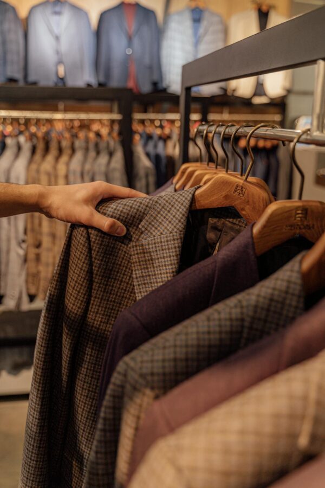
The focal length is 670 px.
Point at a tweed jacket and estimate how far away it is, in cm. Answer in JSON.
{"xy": [17, 238], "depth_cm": 323.7}
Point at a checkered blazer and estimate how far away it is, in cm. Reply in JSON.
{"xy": [33, 224], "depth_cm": 322.9}
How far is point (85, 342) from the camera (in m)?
1.886
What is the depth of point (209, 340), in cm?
159.9
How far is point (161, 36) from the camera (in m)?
4.492
